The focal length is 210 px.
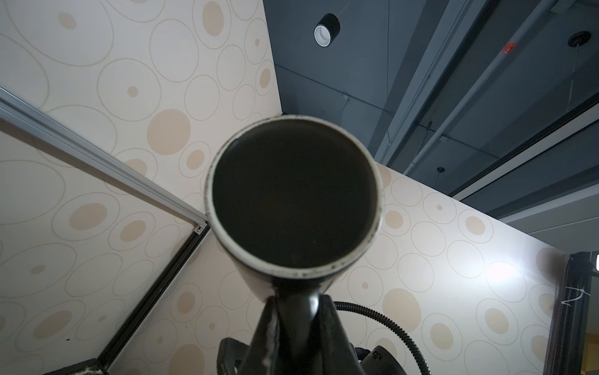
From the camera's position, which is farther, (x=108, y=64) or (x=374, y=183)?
(x=108, y=64)

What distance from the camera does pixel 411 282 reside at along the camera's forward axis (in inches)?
24.71

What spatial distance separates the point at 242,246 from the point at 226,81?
1.899ft

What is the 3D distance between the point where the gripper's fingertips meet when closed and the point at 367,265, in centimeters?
62.8

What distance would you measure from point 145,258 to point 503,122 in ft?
10.617

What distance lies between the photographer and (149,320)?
2.124ft

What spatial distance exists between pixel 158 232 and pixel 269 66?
579 millimetres

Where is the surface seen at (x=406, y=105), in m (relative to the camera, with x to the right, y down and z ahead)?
(1.249, -0.868, 2.381)

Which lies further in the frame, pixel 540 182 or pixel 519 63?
pixel 540 182

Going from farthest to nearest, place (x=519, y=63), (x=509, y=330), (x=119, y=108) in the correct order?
(x=519, y=63), (x=509, y=330), (x=119, y=108)

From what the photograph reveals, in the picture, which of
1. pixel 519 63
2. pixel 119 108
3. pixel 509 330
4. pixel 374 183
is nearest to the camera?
pixel 374 183

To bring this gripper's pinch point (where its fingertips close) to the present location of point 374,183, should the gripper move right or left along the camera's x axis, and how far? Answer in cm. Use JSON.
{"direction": "right", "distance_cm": 3.5}

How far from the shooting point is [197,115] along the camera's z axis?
0.525 meters

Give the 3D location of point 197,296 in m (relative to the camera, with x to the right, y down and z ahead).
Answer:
(-0.318, 0.322, 0.663)

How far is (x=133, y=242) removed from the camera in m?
0.533

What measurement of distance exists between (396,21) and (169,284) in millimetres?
2702

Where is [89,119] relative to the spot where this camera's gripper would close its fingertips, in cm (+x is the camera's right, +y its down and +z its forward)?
(-34.7, -15.7, 25.4)

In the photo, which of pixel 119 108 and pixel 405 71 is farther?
pixel 405 71

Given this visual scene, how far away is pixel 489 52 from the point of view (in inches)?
74.78

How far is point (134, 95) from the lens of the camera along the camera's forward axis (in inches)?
15.34

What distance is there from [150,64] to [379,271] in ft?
2.437

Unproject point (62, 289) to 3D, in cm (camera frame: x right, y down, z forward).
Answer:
(-49.3, 20.0, 43.8)

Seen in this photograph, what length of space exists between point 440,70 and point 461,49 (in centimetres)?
29.5

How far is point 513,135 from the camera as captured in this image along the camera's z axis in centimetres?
228.4

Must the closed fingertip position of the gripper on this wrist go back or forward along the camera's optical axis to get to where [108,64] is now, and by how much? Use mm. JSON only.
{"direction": "forward", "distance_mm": 244}

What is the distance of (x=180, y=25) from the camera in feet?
1.319

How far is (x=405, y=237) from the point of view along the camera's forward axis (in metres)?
0.677
